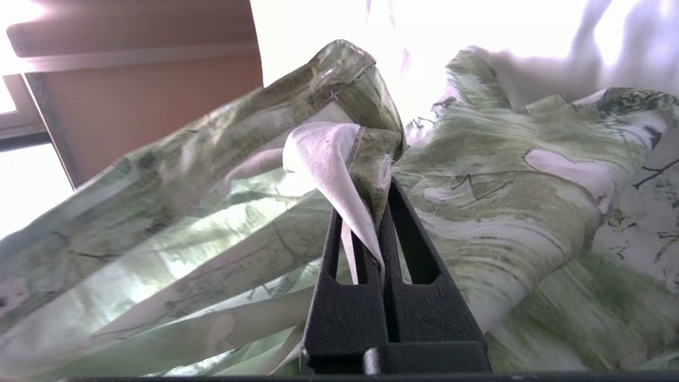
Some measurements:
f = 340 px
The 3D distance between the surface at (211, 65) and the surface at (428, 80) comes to 1.282 metres.
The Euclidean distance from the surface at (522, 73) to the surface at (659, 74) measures 0.083 metres.
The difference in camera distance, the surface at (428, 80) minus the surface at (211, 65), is -1.042 metres.
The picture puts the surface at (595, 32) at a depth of 0.218 metres.
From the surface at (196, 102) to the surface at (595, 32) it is 1.432 metres.
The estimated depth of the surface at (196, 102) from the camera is 1.401 metres.
